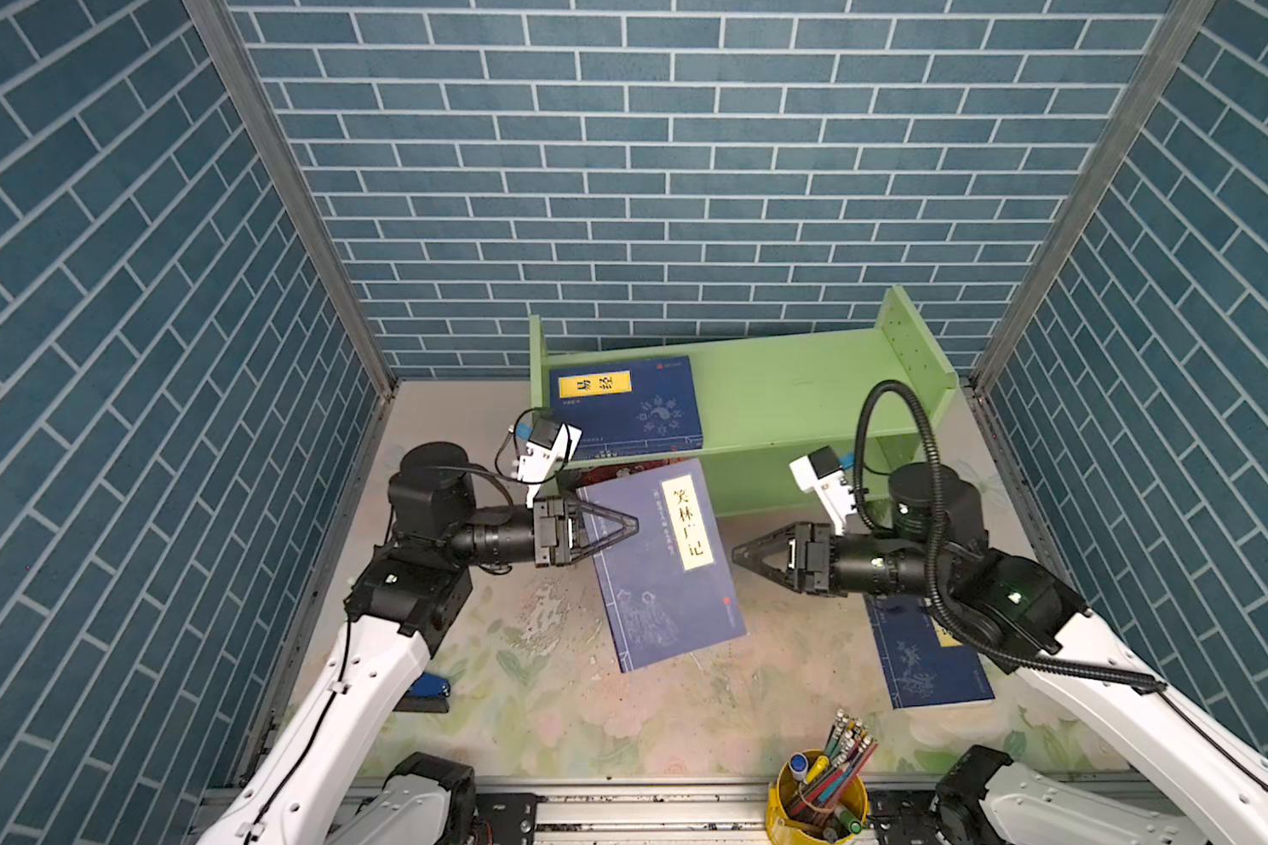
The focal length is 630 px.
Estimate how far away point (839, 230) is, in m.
1.032
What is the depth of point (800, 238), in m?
1.047
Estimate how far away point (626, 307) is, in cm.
115.0
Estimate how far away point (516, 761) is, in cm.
80.4
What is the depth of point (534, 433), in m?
0.626
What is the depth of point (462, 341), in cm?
121.3
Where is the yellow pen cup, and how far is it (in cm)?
(817, 803), 69.0 cm
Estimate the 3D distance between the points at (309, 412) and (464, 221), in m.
0.405
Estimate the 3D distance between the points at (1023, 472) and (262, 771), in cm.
120.9
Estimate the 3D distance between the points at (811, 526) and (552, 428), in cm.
27.1
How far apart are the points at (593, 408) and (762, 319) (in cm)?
50.1
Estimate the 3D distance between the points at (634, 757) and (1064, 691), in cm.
52.6
